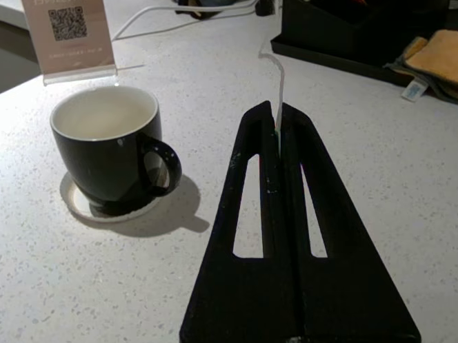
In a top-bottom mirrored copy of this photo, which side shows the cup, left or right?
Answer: Left.
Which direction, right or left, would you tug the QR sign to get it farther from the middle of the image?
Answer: Left.
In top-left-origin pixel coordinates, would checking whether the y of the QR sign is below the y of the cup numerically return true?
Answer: Yes.
